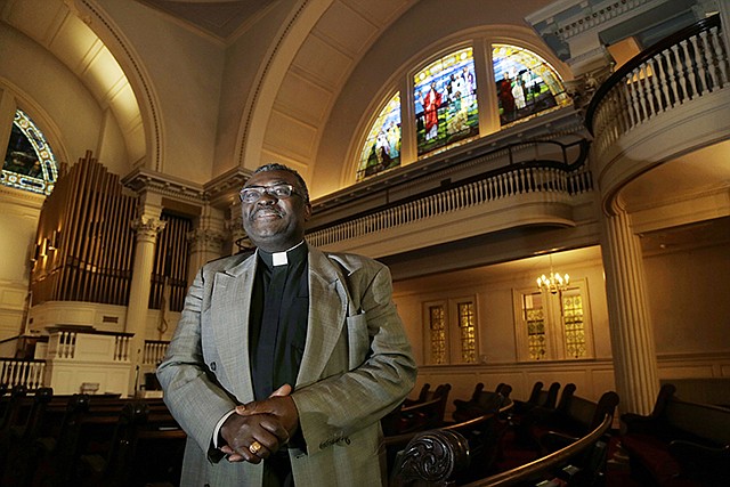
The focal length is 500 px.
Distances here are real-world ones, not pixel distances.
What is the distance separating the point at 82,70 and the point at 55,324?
817 cm

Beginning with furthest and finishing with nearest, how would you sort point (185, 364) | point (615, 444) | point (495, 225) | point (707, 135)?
point (495, 225) → point (615, 444) → point (707, 135) → point (185, 364)

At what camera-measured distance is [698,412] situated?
13.8ft

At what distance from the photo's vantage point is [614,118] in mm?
5680

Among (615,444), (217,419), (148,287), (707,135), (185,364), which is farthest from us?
(148,287)

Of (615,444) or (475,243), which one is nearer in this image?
(615,444)

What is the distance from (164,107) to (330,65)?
4439 millimetres

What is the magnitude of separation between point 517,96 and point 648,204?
462 centimetres

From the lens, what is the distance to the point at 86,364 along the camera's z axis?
9500mm

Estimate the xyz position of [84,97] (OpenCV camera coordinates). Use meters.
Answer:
(-8.77, -4.57, 15.75)

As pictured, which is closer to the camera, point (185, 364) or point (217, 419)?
point (217, 419)

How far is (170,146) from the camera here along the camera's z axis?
41.8ft

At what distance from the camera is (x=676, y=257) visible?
8.35 metres

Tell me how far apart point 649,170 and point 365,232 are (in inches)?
219

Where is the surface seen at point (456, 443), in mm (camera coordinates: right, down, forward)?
(185, 402, 1014)

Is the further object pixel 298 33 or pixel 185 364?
pixel 298 33

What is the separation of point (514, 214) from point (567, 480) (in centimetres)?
624

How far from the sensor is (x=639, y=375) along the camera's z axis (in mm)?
5809

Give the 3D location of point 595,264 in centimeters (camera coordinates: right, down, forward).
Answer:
(426, 38, 928)

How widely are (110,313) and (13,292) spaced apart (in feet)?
15.3

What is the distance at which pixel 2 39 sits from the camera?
46.3 ft

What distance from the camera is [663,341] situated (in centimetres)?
834

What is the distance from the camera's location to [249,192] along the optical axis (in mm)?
1442
